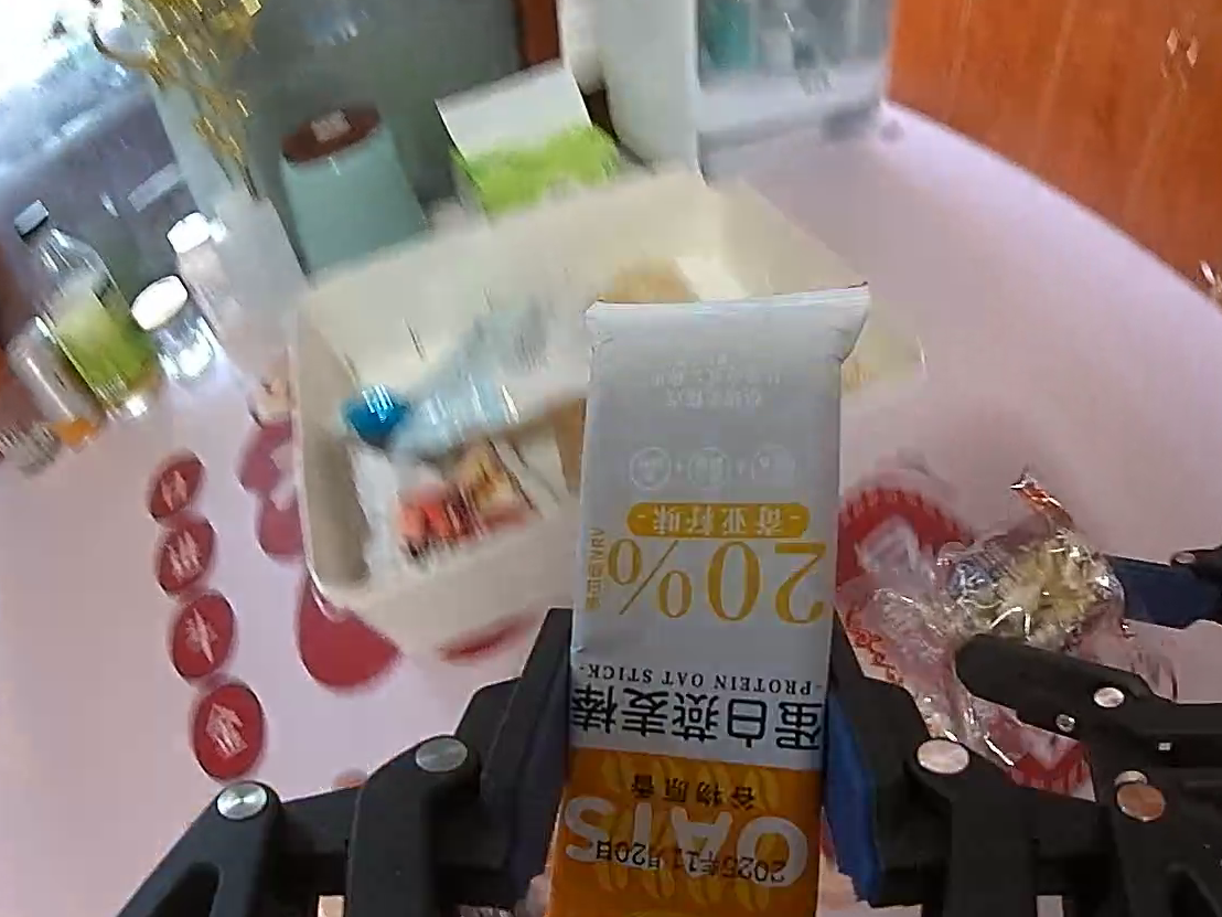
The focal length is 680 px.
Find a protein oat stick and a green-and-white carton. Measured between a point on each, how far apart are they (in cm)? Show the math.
Protein oat stick: pixel (708, 594), depth ~ 10.3 cm
Green-and-white carton: pixel (532, 147), depth ~ 53.3 cm
Difference in the image plane ~ 31.8 cm
Depth difference = 53.3 - 10.3 = 43.0 cm
Total distance = sqrt(difference in the image plane**2 + depth difference**2) = sqrt(31.8**2 + 43.0**2) = 53.5 cm
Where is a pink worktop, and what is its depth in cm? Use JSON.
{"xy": [1072, 285], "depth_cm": 52.4}
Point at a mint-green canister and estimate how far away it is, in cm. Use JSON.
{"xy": [350, 191], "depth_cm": 45.9}
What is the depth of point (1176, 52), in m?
1.174
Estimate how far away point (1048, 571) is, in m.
0.192
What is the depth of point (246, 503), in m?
0.393
